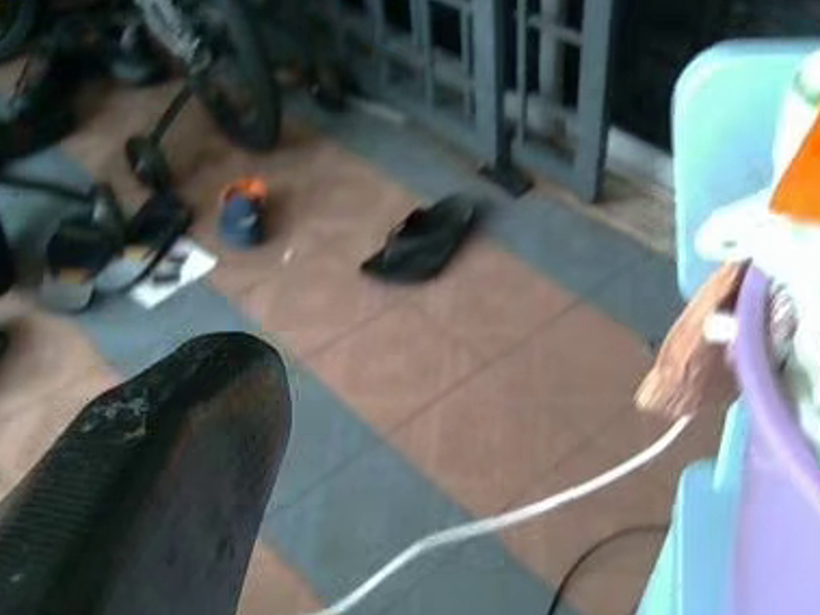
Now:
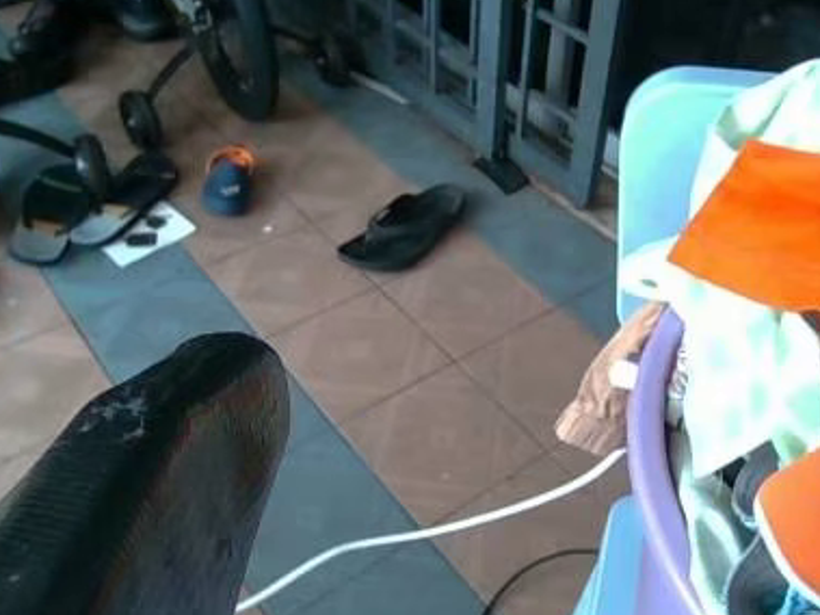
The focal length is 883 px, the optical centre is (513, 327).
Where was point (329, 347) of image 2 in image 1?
[366, 362]
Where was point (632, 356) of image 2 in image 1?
[724, 310]
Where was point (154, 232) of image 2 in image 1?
[177, 271]
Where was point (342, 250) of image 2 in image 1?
[364, 268]
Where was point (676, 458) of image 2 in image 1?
[791, 392]
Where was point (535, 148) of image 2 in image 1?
[538, 150]
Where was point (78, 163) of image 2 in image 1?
[96, 210]
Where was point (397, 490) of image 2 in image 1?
[452, 492]
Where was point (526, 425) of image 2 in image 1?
[566, 416]
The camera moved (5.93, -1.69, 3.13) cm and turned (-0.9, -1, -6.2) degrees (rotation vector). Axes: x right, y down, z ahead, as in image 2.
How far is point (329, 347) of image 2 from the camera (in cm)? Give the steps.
Same point in image 1: (366, 362)
Lens distortion: small
Without the rotation = (366, 362) rotated by (0.9, 1, 6.2) degrees = (380, 333)
Shift in x = 380 - 329 = 51 px
Pixels from centre = 380 - 513 = -133 px
Depth = (focal length · move right - pixels from centre · move ahead) / shift = (883 · 5.93 - (-133) · 3.13) / 51 = (5236.19 - (-416.29)) / 51 = 5652.48 / 51 = 110.8 cm
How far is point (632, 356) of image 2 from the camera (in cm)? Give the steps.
Same point in image 1: (724, 310)
Lens distortion: small
Without the rotation = (724, 310) rotated by (0.9, 1, 6.2) degrees = (742, 320)
Shift in x = 742 - 632 = 110 px
Pixels from centre = 742 - 513 = 229 px
Depth = (focal length · move right - pixels from centre · move ahead) / shift = (883 · 5.93 - 229 · 3.13) / 110 = (5236.19 - 716.77) / 110 = 4519.42 / 110 = 41.1 cm
